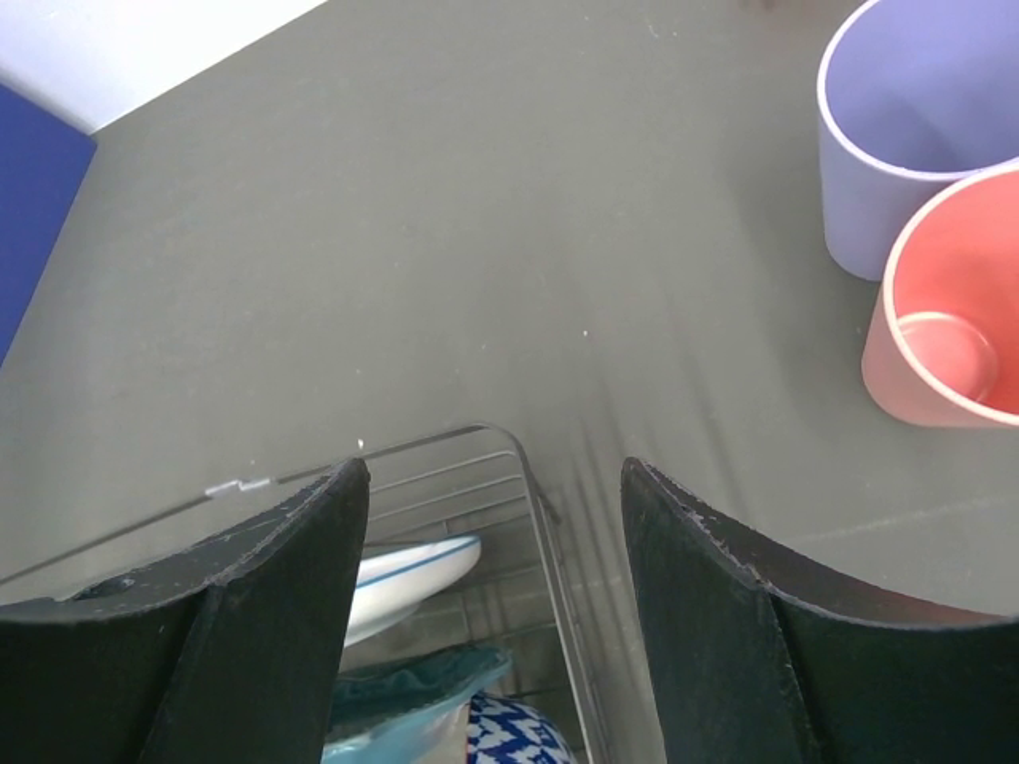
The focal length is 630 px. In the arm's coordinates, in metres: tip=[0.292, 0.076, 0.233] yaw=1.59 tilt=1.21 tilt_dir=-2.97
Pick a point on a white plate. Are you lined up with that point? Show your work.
White plate: pixel (398, 580)
Going straight down, the gripper lands at: (649, 536)
Offset right in the picture ≈ -0.067 m
Offset up in the picture ≈ -0.024 m
Picture right, in the arm's axes = (cos(yaw), sin(yaw)) = (cos(1.59), sin(1.59)) = (-0.019, 1.000)
Picture up, in the arm's axes = (-sin(yaw), cos(yaw)) = (-1.000, -0.019)
Move = offset right × picture right + offset up × picture up = -0.067 × (-0.019, 1.000) + (-0.024) × (-1.000, -0.019) = (0.025, -0.067) m
Target = tip + move = (0.292, 0.076) + (0.025, -0.067) = (0.317, 0.009) m
Distance to move = √(0.025² + (-0.067)²) = 0.072 m
Lined up (within 0.02 m)? 0.072 ≥ 0.02, so no
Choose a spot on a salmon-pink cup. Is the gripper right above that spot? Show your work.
Salmon-pink cup: pixel (943, 341)
Going straight down, the gripper lands at: (649, 536)
Offset right in the picture ≈ 0.155 m
Offset up in the picture ≈ 0.090 m
Picture right, in the arm's axes = (cos(yaw), sin(yaw)) = (cos(1.59), sin(1.59)) = (-0.019, 1.000)
Picture up, in the arm's axes = (-sin(yaw), cos(yaw)) = (-1.000, -0.019)
Move = offset right × picture right + offset up × picture up = 0.155 × (-0.019, 1.000) + 0.090 × (-1.000, -0.019) = (-0.093, 0.153) m
Target = tip + move = (0.292, 0.076) + (-0.093, 0.153) = (0.199, 0.229) m
Distance to move = √((-0.093)² + 0.153²) = 0.179 m
Lined up (within 0.02 m)? 0.179 ≥ 0.02, so no
